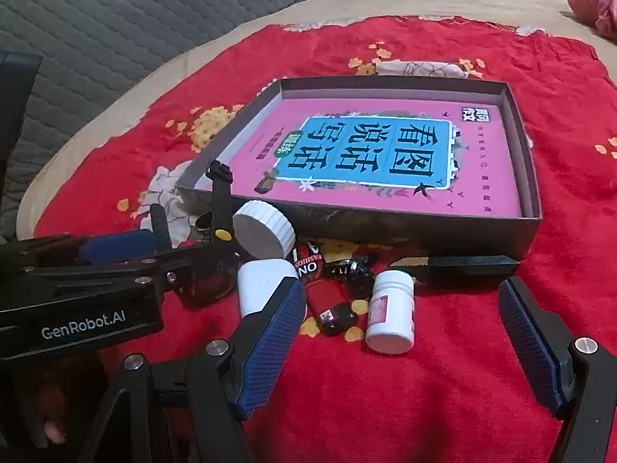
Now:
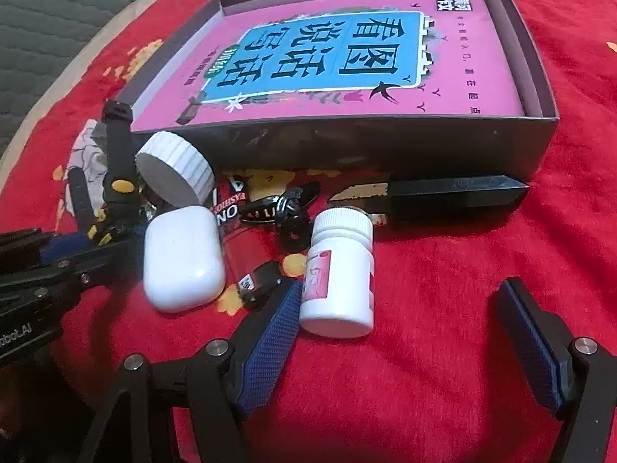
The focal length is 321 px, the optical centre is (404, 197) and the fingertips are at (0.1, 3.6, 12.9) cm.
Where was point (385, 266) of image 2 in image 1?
[423, 310]
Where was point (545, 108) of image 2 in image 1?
[534, 210]
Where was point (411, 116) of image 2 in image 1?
[443, 214]
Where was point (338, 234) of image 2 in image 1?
[391, 286]
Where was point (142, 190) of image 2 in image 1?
[233, 240]
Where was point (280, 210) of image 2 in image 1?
[352, 270]
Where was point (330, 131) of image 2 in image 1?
[384, 217]
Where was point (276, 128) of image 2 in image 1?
[344, 211]
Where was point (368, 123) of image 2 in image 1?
[413, 216]
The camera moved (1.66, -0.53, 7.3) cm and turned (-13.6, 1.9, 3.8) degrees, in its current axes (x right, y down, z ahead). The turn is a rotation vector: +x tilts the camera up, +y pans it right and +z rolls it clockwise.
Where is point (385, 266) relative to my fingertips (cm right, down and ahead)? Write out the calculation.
Match in image 1: (423, 310)
Lens distortion: too large to triangulate
Depth by eye: about 13.1 cm
Right of the camera = (x - centre x) * depth / focal length = (385 - 404) * 13.1 / 321 = -0.8 cm
Down from the camera = (y - centre y) * depth / focal length = (266 - 197) * 13.1 / 321 = 2.8 cm
From the fingertips = (right, down, depth) - fingertips = (-0.8, 2.8, 13.1) - (0.1, 3.6, 12.9) = (-0.9, -0.8, 0.2) cm
Is that point where the fingertips would close? yes
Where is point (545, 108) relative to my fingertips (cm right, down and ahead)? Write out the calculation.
Match in image 1: (534, 210)
Lens distortion: too large to triangulate
Depth by eye: about 13.7 cm
Right of the camera: about 6.6 cm
Down from the camera: about -4.2 cm
From the fingertips = (right, down, depth) - fingertips = (6.6, -4.2, 13.7) - (0.1, 3.6, 12.9) = (6.5, -7.8, 0.8) cm
Is that point where the fingertips would close? no
